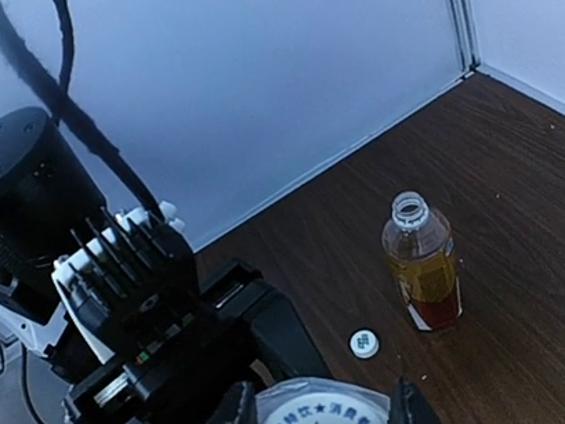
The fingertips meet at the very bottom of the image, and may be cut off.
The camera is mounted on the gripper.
Left/right offset of the white cap @ x=365, y=343 with respect to the end effector? In inches, please. Right 2.1 inches.
7.1 inches forward along the gripper axis — would that still leave it short of the white cap @ x=365, y=343? (Y/N) Y.
Along the tool's pointing axis, how far past the tip is the bottle? In inches, please. Around 10.8 inches.
left or right to line up w/ the bottle? Right.
